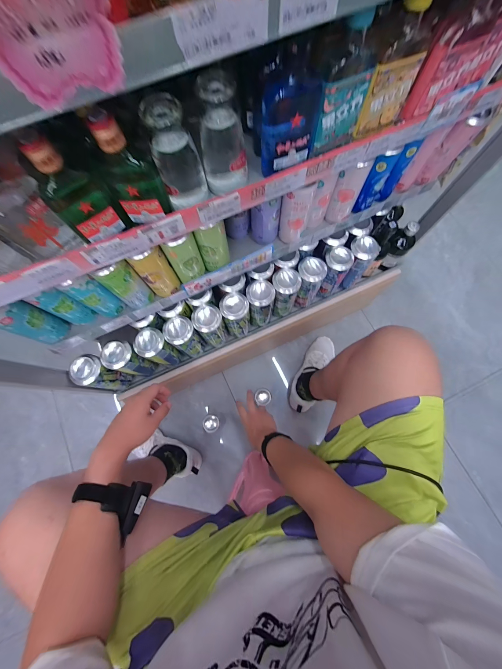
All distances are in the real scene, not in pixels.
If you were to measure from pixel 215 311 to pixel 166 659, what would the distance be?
480mm

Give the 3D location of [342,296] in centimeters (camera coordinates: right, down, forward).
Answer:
(28.1, -11.7, 77.0)

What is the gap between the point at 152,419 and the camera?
17.79 inches

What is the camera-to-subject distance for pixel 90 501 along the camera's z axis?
366mm

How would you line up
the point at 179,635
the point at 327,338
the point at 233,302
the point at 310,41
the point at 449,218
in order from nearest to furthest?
the point at 310,41, the point at 179,635, the point at 233,302, the point at 327,338, the point at 449,218

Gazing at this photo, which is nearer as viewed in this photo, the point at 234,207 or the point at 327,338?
the point at 234,207

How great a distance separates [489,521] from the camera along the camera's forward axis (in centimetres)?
88.5

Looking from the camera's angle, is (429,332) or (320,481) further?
(429,332)

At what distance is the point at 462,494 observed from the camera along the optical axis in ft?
2.969

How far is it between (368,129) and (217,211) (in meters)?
0.254

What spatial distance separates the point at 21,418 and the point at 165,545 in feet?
3.378

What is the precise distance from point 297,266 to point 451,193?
39.6 cm

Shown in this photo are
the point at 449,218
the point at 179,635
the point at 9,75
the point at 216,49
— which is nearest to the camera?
the point at 9,75

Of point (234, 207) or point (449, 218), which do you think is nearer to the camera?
point (234, 207)

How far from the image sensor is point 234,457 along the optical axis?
914mm

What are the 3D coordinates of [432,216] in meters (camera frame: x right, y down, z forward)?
(0.470, -0.305, 0.647)

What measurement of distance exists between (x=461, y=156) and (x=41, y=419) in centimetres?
166.3

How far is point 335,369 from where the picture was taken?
58.7cm

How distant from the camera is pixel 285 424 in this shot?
93.8 centimetres

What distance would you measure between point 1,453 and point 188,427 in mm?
847

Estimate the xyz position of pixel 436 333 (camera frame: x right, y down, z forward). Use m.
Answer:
(0.789, -0.005, 1.061)

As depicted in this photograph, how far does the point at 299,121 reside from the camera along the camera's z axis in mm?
305

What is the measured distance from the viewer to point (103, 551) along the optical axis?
35.6 centimetres
